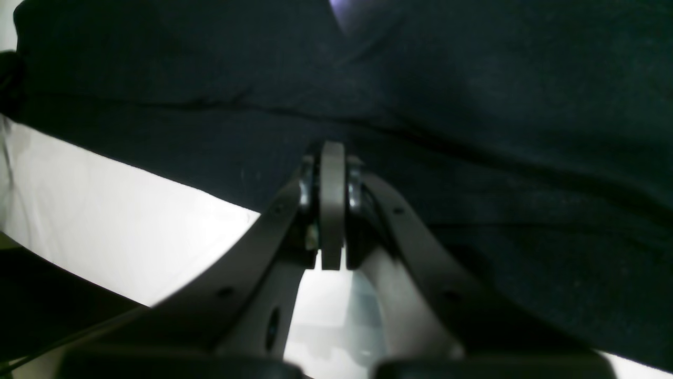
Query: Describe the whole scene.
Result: A large piece of dark, creased fabric is spread over a bright white surface. A black gripper reaches in from the bottom centre of the view. More dark material is visible in the lower left corner, beyond the white surface.
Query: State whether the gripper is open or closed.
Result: The gripper looks closed, with its fingertips together.
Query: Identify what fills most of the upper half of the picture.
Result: It is a dark, wrinkled piece of fabric, possibly a garment.
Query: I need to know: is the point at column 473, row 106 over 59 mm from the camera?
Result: yes
